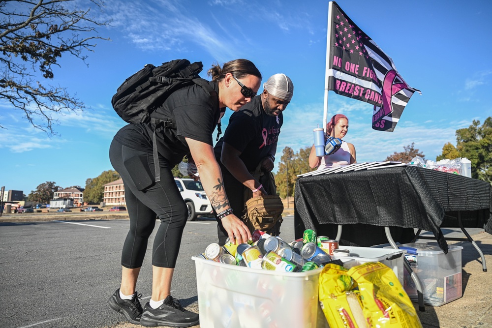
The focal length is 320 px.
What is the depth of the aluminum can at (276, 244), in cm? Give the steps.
Edges: (263, 246), (290, 246)
Real span ~ 13.5 cm
Span in the image = 290 - 263 = 27 px
Depth = focal length * real span / span in the image = 320 * 13.5 / 27 = 160.0 cm
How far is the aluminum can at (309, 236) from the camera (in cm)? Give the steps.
Edges: (309, 229), (309, 242)
Real span ~ 8.6 cm
Span in the image = 242 - 229 = 13 px
Depth = focal length * real span / span in the image = 320 * 8.6 / 13 = 211.7 cm
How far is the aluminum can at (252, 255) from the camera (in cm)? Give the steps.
Edges: (253, 245), (253, 268)
Real span ~ 11.0 cm
Span in the image = 268 - 245 = 23 px
Depth = focal length * real span / span in the image = 320 * 11.0 / 23 = 153.0 cm
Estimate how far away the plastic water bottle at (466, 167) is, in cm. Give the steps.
Edges: (466, 157), (466, 176)
Real span ~ 21.0 cm
Span in the image = 176 - 157 = 19 px
Depth = focal length * real span / span in the image = 320 * 21.0 / 19 = 353.7 cm
